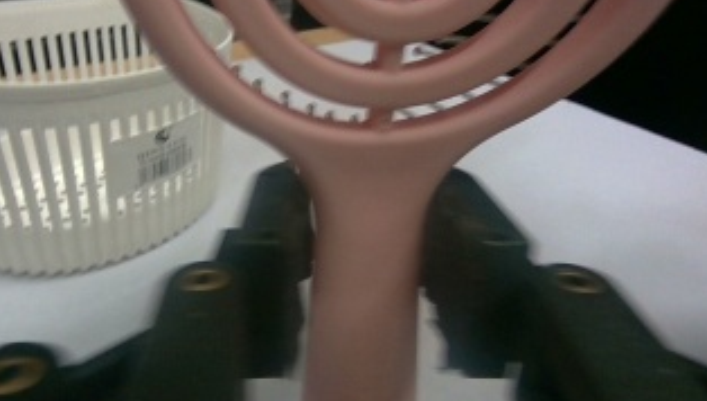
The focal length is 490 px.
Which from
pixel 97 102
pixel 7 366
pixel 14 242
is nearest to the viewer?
pixel 7 366

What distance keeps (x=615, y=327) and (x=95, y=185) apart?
0.651 feet

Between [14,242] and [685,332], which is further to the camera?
[685,332]

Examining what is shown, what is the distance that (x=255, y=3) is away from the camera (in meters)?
0.067

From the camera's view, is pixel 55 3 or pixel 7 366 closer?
pixel 7 366

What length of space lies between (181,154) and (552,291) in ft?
0.641

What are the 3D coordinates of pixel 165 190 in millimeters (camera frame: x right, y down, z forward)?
(-93, -5, 234)

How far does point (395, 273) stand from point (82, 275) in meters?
0.195

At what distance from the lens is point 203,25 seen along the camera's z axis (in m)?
0.276

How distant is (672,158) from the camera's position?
0.468 m

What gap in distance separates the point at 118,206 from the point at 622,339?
20.7 cm

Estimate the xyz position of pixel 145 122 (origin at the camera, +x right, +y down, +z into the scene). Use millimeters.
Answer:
(-89, -33, 201)

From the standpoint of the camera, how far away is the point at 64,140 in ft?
0.595

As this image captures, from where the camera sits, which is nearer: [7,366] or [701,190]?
[7,366]

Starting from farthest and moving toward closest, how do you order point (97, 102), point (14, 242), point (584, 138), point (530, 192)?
point (584, 138) → point (530, 192) → point (14, 242) → point (97, 102)

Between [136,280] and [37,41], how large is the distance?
141 mm

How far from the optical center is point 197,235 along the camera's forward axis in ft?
0.877

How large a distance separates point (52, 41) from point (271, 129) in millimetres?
244

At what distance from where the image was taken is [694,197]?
41.3 centimetres

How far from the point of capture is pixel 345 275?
92 millimetres

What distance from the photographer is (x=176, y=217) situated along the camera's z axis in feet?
0.827

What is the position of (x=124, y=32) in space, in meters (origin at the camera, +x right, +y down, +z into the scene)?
(-0.141, -0.103, 0.288)

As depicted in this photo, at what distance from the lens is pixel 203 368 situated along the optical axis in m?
0.057
